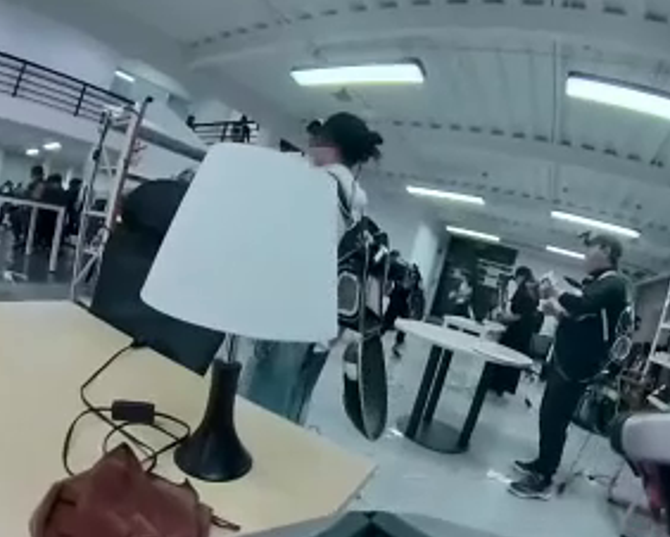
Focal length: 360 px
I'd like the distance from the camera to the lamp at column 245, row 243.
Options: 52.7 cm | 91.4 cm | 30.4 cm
30.4 cm
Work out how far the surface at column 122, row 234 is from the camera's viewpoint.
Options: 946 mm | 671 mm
946 mm
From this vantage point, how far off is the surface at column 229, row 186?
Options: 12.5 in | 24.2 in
12.5 in
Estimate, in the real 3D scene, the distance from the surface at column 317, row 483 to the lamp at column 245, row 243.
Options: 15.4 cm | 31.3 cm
31.3 cm
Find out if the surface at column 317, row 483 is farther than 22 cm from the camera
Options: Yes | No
Yes
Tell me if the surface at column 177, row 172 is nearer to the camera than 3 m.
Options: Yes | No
No
